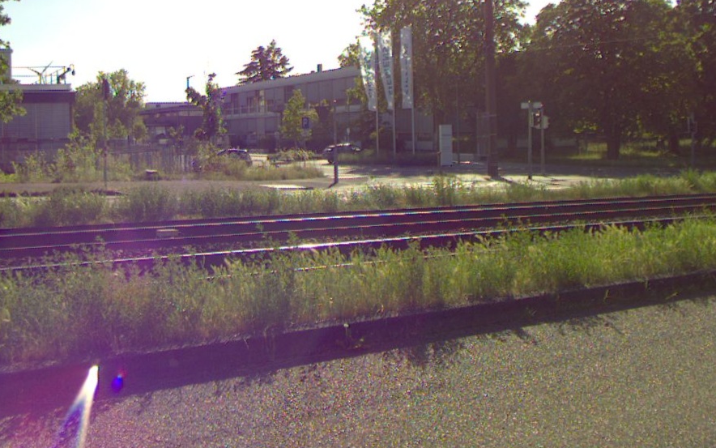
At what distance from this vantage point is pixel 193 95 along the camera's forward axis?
37.0m

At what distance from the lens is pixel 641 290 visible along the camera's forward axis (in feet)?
26.8

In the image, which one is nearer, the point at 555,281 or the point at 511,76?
the point at 555,281

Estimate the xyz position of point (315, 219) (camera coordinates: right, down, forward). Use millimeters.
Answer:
(-787, -94, 14489)

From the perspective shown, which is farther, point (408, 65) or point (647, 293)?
point (408, 65)

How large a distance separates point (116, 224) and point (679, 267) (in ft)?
24.7

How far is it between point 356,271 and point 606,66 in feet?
164

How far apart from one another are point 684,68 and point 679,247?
165 ft

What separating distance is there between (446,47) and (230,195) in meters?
62.3

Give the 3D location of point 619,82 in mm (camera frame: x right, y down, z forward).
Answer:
(16112, -8740, 53857)

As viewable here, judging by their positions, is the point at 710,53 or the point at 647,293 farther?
the point at 710,53

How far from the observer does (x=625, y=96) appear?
54496mm

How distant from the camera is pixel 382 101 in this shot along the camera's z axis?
76.5 meters

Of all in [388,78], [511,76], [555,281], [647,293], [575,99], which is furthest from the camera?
[388,78]

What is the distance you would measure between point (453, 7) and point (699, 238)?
59.0 meters

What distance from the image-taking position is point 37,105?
45.7 metres

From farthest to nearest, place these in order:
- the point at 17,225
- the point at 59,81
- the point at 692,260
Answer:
the point at 59,81 → the point at 17,225 → the point at 692,260

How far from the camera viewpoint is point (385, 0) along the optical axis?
2844 inches

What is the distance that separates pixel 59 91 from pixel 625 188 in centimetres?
3519

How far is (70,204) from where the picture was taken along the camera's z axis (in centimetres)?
1278

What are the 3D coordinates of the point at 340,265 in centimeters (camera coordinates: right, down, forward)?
(-16, 31, 659)

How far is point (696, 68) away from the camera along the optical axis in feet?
191

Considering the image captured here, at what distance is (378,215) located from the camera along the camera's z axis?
537 inches
